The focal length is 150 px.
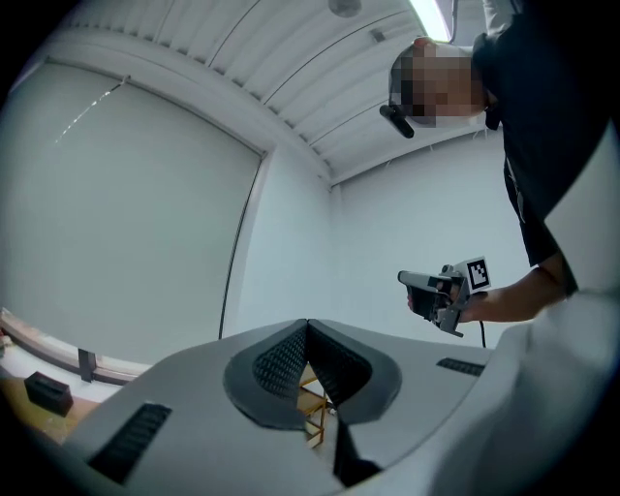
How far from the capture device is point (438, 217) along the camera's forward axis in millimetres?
1189

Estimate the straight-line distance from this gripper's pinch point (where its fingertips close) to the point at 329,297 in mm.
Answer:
1516

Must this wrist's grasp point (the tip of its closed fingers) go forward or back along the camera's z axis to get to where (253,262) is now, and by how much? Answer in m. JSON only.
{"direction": "forward", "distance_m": 0.879}

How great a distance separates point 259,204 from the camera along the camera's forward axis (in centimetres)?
110.8

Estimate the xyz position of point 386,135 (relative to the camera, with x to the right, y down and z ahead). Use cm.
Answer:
(96.0, -142.2, 144.6)

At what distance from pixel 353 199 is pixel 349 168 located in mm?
527

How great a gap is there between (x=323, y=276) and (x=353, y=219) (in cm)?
80.3

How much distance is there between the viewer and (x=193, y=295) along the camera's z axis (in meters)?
0.78

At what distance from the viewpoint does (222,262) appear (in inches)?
38.77

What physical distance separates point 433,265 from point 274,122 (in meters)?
2.12

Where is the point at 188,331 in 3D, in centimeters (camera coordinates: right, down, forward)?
(-76.3, 53.0, 69.1)

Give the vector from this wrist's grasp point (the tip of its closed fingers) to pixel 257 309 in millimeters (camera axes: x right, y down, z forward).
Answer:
(-368, 371, 823)

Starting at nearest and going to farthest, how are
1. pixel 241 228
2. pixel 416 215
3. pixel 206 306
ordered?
pixel 206 306
pixel 241 228
pixel 416 215

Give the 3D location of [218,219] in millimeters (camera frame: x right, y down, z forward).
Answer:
(-700, -221, 1010)

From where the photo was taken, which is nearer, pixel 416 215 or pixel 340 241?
pixel 416 215

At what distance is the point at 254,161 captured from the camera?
1.35 m

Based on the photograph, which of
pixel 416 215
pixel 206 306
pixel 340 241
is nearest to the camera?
pixel 206 306

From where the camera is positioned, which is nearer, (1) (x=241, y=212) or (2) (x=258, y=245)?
(2) (x=258, y=245)

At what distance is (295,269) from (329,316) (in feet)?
2.18

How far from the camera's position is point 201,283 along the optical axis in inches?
33.07

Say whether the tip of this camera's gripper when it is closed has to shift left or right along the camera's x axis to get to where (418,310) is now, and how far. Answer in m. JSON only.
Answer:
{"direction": "right", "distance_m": 0.222}

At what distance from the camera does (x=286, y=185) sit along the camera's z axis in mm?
1388

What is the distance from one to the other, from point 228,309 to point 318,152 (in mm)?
2064

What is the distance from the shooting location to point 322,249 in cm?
160.9

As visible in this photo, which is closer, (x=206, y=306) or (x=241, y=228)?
(x=206, y=306)

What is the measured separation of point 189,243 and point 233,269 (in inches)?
14.24

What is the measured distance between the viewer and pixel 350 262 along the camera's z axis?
160.1 centimetres
